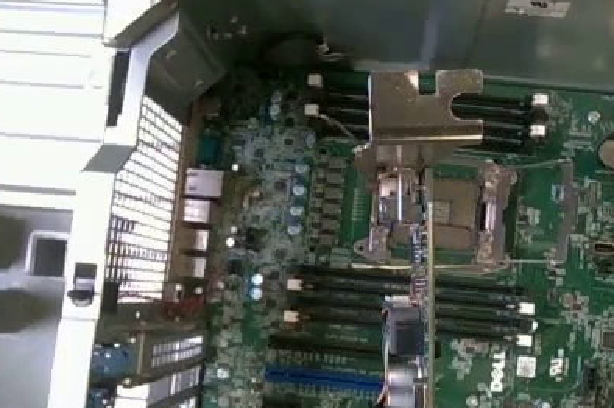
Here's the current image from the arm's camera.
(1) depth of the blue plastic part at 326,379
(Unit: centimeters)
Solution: 39.9 centimetres
